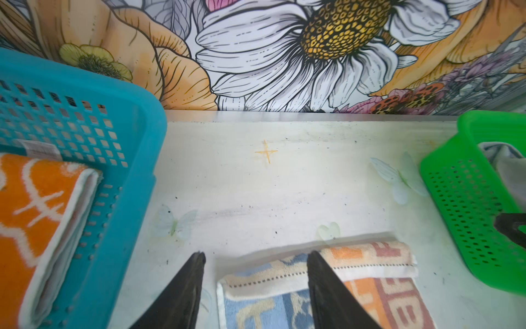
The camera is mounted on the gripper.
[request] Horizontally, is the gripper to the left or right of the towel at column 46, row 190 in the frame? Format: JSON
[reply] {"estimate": "right"}
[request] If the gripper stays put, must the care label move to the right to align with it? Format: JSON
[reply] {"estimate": true}
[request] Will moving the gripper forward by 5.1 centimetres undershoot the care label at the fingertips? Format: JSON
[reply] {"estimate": true}
